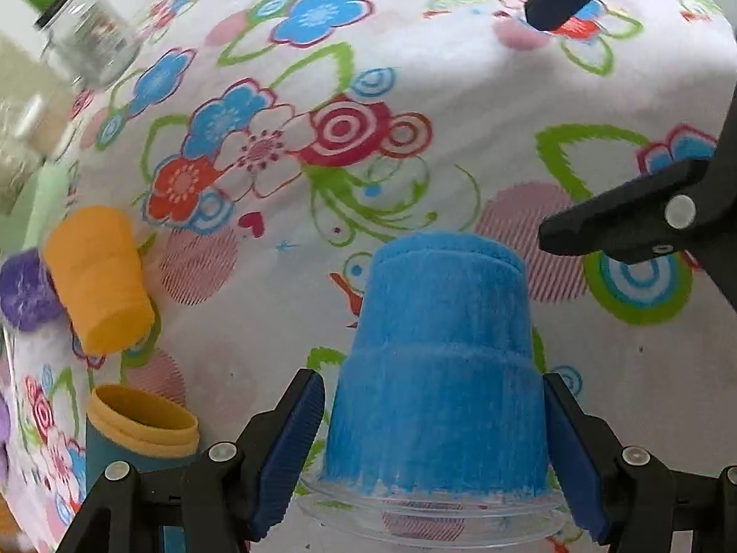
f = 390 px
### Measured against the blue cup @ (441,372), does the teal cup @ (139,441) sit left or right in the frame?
Left

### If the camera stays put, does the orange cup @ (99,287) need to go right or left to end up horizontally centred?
Right

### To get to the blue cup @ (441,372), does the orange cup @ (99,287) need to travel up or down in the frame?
Down

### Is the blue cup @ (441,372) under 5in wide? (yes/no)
Yes

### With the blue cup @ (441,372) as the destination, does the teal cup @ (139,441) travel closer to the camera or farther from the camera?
Closer

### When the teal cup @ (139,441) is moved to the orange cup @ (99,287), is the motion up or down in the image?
Up

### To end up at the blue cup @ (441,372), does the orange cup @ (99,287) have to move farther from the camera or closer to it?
Closer

